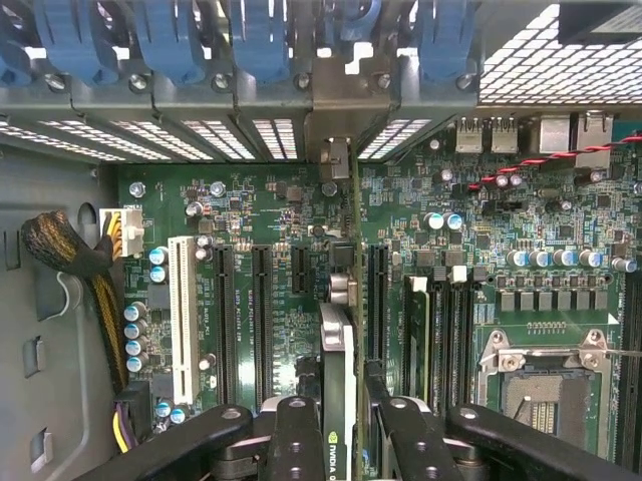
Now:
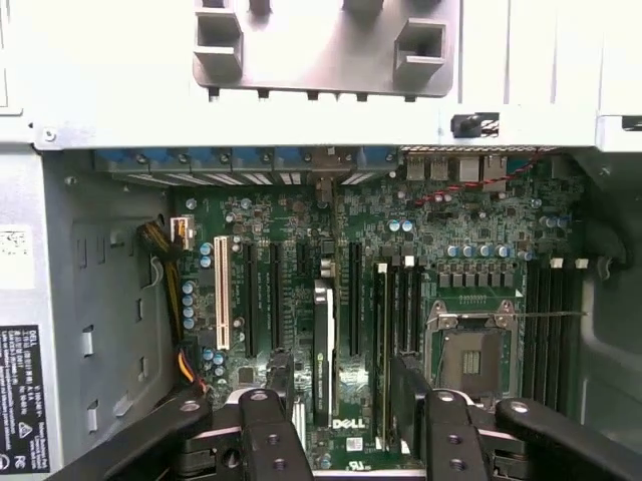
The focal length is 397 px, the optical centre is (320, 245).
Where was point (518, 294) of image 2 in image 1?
[611, 320]
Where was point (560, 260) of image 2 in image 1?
out of view
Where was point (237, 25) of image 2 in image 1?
out of view
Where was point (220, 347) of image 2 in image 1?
[178, 400]
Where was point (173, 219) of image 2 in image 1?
[103, 211]
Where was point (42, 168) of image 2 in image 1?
out of view
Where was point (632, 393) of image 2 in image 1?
out of view
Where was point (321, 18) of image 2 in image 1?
out of view
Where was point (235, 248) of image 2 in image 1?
[200, 254]
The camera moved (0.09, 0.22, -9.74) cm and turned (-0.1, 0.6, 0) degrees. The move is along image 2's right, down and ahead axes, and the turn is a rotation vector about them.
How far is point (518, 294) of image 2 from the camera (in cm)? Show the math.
In image 1: (611, 320)
Lens distortion: small
With the camera's turn undone = (611, 320) rotated by (0.1, -0.6, 0) degrees = (605, 319)
Disparity in x = 605 − 518 = 87 px
Pixels from centre = 605 − 320 = 285 px
Depth = (focal length × move right − pixels from centre × move ahead) ÷ disparity = (397 × 0.09 − 285 × (-9.74)) ÷ 87 = (35.73 − (-2775.9)) ÷ 87 = 2811.63 ÷ 87 = 32.3 cm
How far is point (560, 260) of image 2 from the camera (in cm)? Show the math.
In image 1: out of view, so can't triangulate
Depth by eye ≈ 29.7 cm
